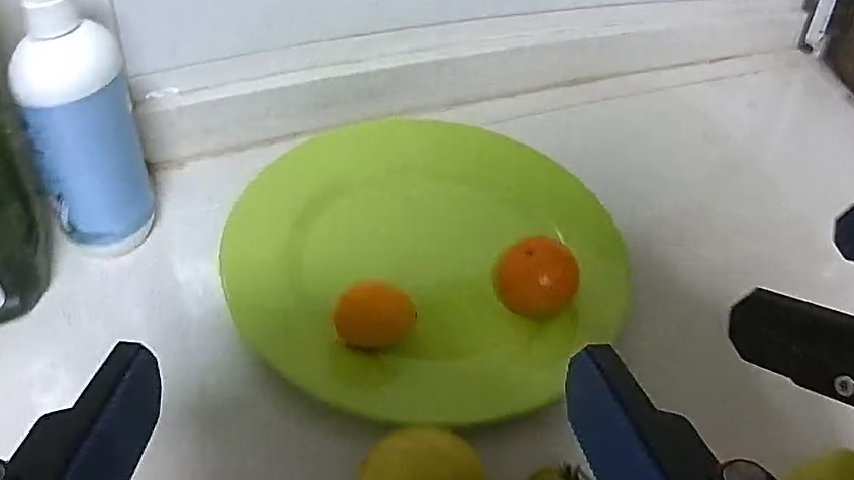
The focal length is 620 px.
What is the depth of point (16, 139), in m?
0.308
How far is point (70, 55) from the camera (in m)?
0.265
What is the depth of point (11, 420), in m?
0.256
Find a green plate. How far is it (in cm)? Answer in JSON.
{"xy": [411, 204], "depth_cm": 37.6}
